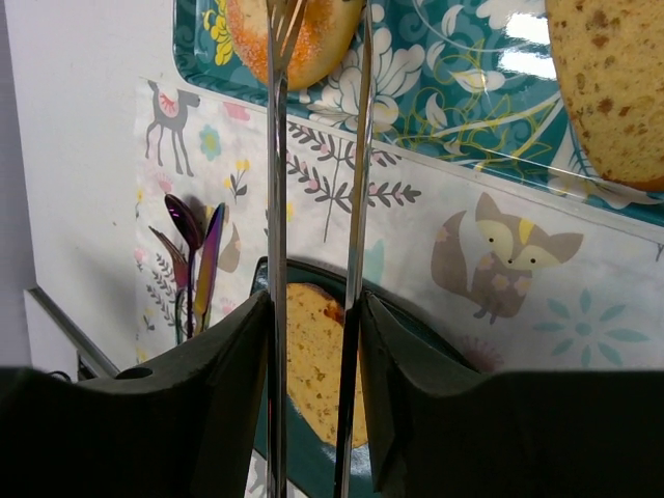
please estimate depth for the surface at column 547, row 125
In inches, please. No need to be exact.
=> 7 in
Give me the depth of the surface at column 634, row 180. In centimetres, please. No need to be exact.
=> 14 cm
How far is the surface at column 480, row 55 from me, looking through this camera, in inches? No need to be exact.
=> 7 in
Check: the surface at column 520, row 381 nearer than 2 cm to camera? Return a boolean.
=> False
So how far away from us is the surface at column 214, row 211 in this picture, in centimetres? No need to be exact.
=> 33 cm
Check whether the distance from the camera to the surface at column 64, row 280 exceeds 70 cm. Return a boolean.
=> False
